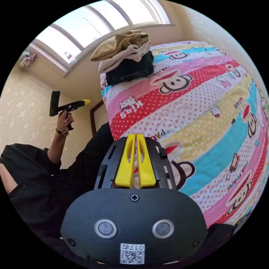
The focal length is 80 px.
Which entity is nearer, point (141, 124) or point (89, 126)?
point (141, 124)

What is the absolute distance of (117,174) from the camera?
0.07 meters

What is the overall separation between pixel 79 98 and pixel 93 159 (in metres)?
1.22

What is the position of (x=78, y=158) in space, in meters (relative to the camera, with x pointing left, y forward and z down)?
(0.257, 0.306, 0.098)

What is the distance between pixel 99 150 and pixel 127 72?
0.37 metres

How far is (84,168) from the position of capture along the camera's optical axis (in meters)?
0.28

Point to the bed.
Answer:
(213, 118)

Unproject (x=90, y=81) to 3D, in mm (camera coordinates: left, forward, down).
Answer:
(594, 810, -771)

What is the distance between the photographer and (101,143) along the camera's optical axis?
30.5cm

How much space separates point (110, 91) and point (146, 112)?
260mm

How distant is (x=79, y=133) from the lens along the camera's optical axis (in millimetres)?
902

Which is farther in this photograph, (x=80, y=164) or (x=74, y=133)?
(x=74, y=133)

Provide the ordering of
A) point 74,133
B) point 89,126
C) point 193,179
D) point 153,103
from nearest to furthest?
point 193,179 → point 153,103 → point 74,133 → point 89,126

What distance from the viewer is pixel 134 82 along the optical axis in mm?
326

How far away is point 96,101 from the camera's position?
3.906 ft

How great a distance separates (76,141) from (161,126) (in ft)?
3.25

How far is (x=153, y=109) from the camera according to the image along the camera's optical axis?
0.804 ft

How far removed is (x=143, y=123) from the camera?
24.6cm
